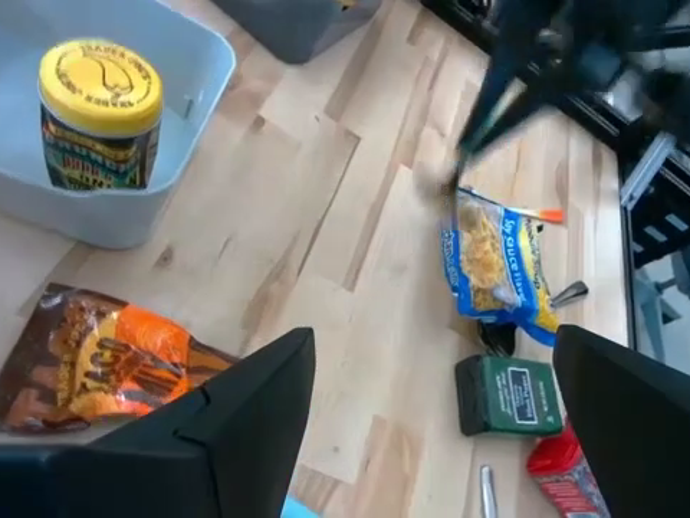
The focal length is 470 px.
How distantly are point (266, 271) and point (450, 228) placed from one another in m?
0.16

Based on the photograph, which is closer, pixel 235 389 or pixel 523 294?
pixel 235 389

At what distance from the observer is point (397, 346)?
36.0cm

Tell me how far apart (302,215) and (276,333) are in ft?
0.33

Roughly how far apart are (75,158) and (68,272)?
77 millimetres

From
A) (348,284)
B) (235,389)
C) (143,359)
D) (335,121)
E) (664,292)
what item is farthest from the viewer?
(664,292)

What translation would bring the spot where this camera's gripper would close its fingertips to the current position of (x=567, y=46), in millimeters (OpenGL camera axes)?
(93, 130, -122)

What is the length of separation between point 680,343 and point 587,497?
7.098 ft

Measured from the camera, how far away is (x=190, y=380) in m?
0.27

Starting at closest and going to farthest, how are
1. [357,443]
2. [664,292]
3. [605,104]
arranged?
[357,443], [605,104], [664,292]

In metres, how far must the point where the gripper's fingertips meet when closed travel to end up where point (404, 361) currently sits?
0.26

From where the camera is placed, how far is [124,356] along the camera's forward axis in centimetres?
26.3

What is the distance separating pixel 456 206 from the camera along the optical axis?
0.40 meters

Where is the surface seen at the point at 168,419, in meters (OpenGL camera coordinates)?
(-0.024, -0.022, -0.067)

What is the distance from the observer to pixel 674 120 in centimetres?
21.4

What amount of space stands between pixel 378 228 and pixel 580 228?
28.9 centimetres

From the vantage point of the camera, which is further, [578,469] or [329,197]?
[329,197]

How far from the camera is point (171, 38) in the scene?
1.030 feet

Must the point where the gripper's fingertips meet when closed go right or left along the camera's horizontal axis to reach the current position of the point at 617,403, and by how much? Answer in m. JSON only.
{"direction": "right", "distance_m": 0.026}

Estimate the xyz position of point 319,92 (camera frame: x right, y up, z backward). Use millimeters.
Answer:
(-23, 157, -446)

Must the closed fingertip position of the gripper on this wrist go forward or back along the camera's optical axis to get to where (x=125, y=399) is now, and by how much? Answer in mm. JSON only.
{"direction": "forward", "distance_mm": 143}

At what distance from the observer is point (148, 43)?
1.053 ft

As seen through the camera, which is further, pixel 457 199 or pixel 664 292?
pixel 664 292

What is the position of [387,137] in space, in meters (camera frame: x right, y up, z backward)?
(0.043, 0.120, -0.460)

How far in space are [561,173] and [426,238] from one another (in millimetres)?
268

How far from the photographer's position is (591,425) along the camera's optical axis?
85 millimetres

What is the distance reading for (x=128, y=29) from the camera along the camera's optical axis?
0.32 meters
